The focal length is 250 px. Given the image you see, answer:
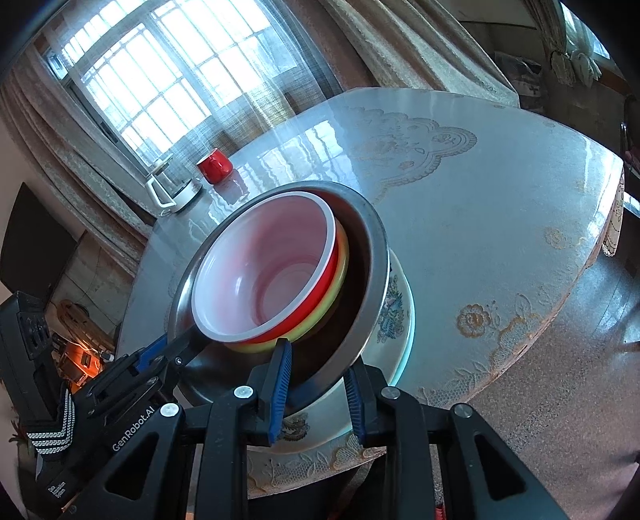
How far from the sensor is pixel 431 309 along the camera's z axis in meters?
0.161

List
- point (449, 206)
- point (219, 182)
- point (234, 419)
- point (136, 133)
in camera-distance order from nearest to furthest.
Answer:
point (234, 419) < point (449, 206) < point (219, 182) < point (136, 133)

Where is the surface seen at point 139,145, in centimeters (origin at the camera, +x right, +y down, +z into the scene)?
(-103.7, -78.7, 100.2)

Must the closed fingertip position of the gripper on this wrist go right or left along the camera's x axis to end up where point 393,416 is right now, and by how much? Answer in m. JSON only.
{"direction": "right", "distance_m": 0.024}

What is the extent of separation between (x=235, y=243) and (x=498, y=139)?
0.363 m

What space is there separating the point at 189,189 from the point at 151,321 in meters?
0.452

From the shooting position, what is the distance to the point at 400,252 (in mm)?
203

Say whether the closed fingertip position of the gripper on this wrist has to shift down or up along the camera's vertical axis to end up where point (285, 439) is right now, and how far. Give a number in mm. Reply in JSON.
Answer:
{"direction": "down", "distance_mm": 57}

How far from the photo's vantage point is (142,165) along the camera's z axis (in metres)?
0.875

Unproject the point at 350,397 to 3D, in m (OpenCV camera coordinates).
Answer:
(0.013, 0.045, 0.086)

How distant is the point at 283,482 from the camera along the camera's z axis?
130mm

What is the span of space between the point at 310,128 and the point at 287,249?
0.525 metres

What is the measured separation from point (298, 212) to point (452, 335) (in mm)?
134

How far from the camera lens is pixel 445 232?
193 mm

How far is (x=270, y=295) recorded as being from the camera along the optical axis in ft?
0.609

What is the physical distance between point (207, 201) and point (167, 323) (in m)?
0.363

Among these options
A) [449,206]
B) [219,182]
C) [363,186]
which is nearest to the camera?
[449,206]

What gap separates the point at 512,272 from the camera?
0.142 m

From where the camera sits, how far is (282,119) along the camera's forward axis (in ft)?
3.123

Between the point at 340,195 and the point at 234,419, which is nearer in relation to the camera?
the point at 234,419

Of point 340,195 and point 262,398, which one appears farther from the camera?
point 340,195

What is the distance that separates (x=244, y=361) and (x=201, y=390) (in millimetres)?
38

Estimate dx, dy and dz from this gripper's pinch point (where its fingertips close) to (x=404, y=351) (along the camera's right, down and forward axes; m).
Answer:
(0.049, 0.004, 0.001)

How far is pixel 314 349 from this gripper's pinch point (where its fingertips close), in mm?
3

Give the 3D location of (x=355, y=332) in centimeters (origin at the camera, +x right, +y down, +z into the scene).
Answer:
(1.7, 2.2, 10.3)

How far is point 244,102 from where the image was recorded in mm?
847

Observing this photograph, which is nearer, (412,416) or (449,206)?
(412,416)
